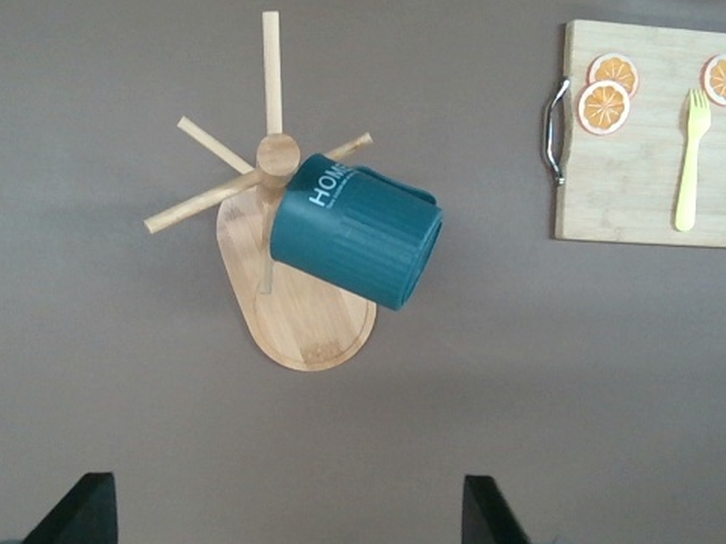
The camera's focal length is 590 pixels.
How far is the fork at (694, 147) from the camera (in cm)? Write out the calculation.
Physical size ≈ 15.9 cm
Edge pixels: (685, 231), (701, 90)
Apparent size = √((701 − 685)² + (231 − 90)²) = 142 px
Distance = focal length × physical size ÷ apparent size = 590 × 15.9 ÷ 142 = 66.1 cm
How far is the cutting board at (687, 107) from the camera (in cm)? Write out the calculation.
Physical size ≈ 24.0 cm
Edge pixels: (680, 245), (691, 30)
Apparent size = √((691 − 680)² + (245 − 30)²) = 215 px
Distance = focal length × physical size ÷ apparent size = 590 × 24.0 ÷ 215 = 65.9 cm
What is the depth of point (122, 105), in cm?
59.5
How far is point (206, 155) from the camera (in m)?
0.608
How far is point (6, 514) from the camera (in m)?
0.601
